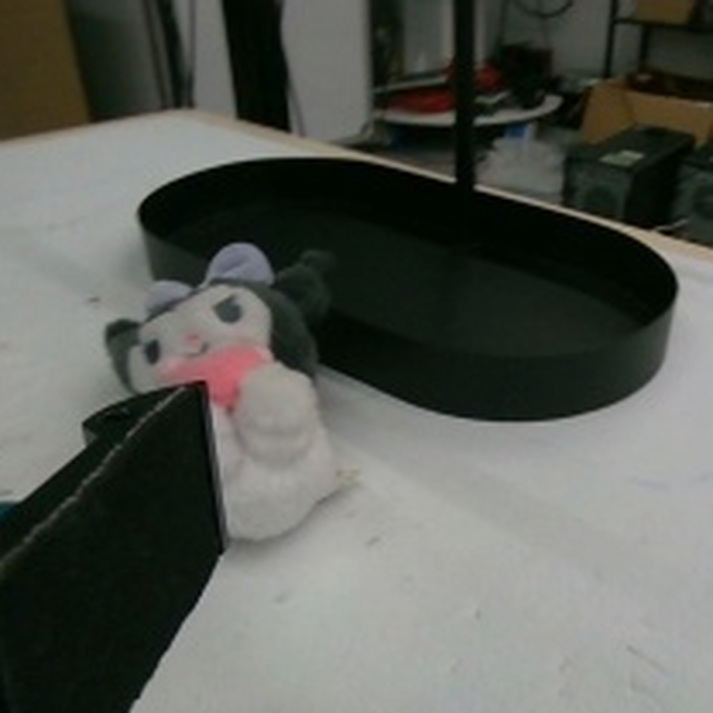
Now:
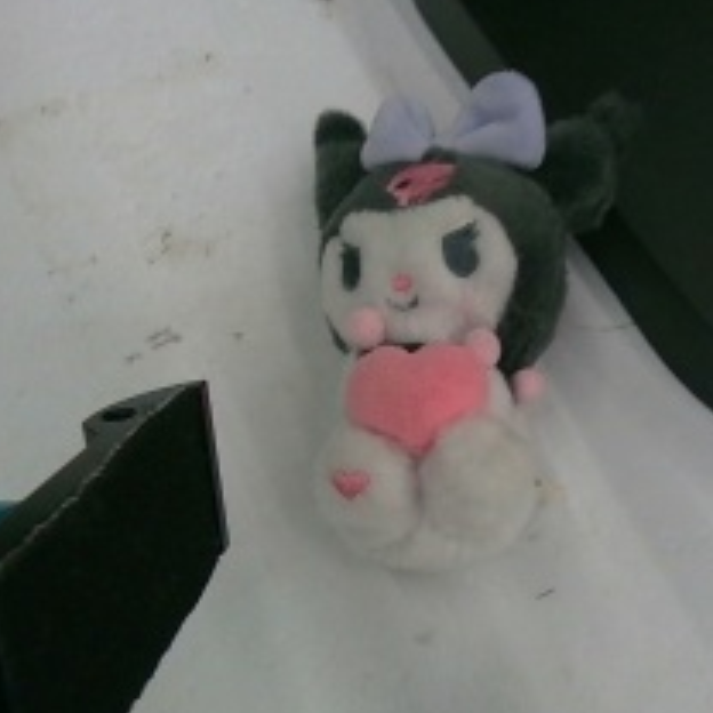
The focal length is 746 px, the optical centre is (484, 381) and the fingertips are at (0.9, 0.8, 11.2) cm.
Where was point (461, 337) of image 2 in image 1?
[242, 349]
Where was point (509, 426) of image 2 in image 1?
[289, 375]
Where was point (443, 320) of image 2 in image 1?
[227, 345]
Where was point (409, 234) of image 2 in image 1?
[189, 312]
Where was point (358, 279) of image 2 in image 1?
[159, 354]
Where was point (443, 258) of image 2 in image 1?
[217, 316]
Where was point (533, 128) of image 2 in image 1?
[261, 264]
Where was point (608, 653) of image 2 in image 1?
[435, 558]
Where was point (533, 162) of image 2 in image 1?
[266, 281]
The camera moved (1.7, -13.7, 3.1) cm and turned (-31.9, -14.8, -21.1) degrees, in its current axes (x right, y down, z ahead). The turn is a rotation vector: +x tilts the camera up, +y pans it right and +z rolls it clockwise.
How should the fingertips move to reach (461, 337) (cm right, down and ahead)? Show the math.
Match in image 1: (242, 349)
Lens distortion: small
Without the rotation = (242, 349) rotated by (31.9, 14.8, 21.1) degrees = (532, -178)
Parallax in y = -178 − 337 = -515 px
Pixels from centre = -178 − 381 = -559 px
Depth = (focal length × move down − pixels from centre × move ahead) / parallax = (746 × (-13.7) − (-559) × 3.1) / (-515) = (-10220.2 − (-1732.9)) / (-515) = -8487.3 / (-515) = 16.5 cm
Right of the camera = (x − centre x) × depth / focal length = (461 − 484) × 16.5 / 746 = -0.5 cm
Down from the camera = (y − centre y) × depth / focal length = (337 − 381) × 16.5 / 746 = -1.0 cm
From the fingertips = (right, down, depth) − fingertips = (-0.5, -1.0, 16.5) − (0.9, 0.8, 11.2) = (-1.4, -1.8, 5.3) cm
Would closing now pinch that exact spot? no
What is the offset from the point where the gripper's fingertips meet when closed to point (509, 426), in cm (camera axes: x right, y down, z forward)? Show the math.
Match in image 1: (289, 375)
Lens distortion: small
Without the rotation = (289, 375) rotated by (31.9, 14.8, 21.1) degrees = (573, -125)
Parallax in y = -125 − 426 = -551 px
Pixels from centre = -125 − 381 = -506 px
Depth = (focal length × move down − pixels from centre × move ahead) / parallax = (746 × (-13.7) − (-506) × 3.1) / (-551) = (-10220.2 − (-1568.6)) / (-551) = -8651.6 / (-551) = 15.7 cm
Right of the camera = (x − centre x) × depth / focal length = (509 − 484) × 15.7 / 746 = 0.5 cm
Down from the camera = (y − centre y) × depth / focal length = (426 − 381) × 15.7 / 746 = 0.9 cm
From the fingertips = (right, down, depth) − fingertips = (0.5, 0.9, 15.7) − (0.9, 0.8, 11.2) = (-0.4, 0.1, 4.5) cm
Would closing now pinch that exact spot? no
